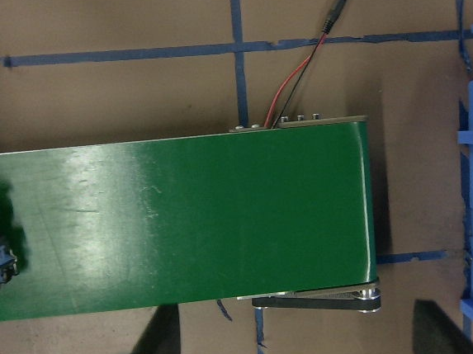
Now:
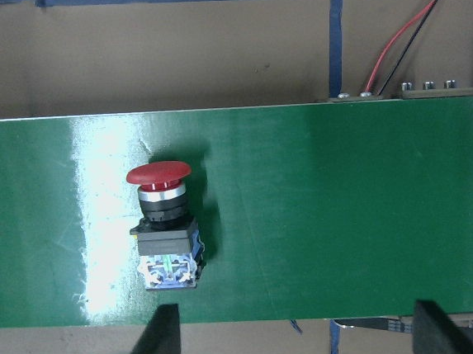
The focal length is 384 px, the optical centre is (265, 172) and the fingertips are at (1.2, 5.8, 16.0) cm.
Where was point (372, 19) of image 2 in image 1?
[267, 69]
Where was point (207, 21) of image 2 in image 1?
[140, 74]
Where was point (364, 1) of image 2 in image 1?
[260, 56]
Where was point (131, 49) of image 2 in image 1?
[81, 97]
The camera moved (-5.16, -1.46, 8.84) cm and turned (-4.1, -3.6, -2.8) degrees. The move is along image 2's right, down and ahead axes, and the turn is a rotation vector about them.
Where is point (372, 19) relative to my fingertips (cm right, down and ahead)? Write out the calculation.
In image 1: (267, 69)
Lens distortion: small
With the camera's turn undone = (267, 69) rotated by (4.1, 3.6, 2.8) degrees = (297, 39)
Shift in x = 297 - 372 = -75 px
Pixels from centre = 297 - 265 = 32 px
Depth = (focal length * move right - pixels from centre * move ahead) / shift = (384 * (-5.16) - 32 * 8.84) / (-75) = (-1981.44 - 282.88) / (-75) = -2264.32 / (-75) = 30.2 cm
Right of the camera = (x - centre x) * depth / focal length = (372 - 265) * 30.2 / 384 = 8.4 cm
Down from the camera = (y - centre y) * depth / focal length = (19 - 172) * 30.2 / 384 = -12.0 cm
From the fingertips = (right, down, depth) - fingertips = (8.4, -12.0, 30.2) - (1.2, 5.8, 16.0) = (7.2, -17.8, 14.2) cm
Between the fingers? no
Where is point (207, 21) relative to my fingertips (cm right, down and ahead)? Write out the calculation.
In image 1: (140, 74)
Lens distortion: small
With the camera's turn undone = (140, 74) rotated by (4.1, 3.6, 2.8) degrees = (169, 41)
Shift in x = 169 - 207 = -38 px
Pixels from centre = 169 - 265 = -96 px
Depth = (focal length * move right - pixels from centre * move ahead) / shift = (384 * (-5.16) - (-96) * 8.84) / (-38) = (-1981.44 - (-848.64)) / (-38) = -1132.8 / (-38) = 29.8 cm
Right of the camera = (x - centre x) * depth / focal length = (207 - 265) * 29.8 / 384 = -4.5 cm
Down from the camera = (y - centre y) * depth / focal length = (21 - 172) * 29.8 / 384 = -11.7 cm
From the fingertips = (right, down, depth) - fingertips = (-4.5, -11.7, 29.8) - (1.2, 5.8, 16.0) = (-5.7, -17.5, 13.8) cm
Between the fingers? no
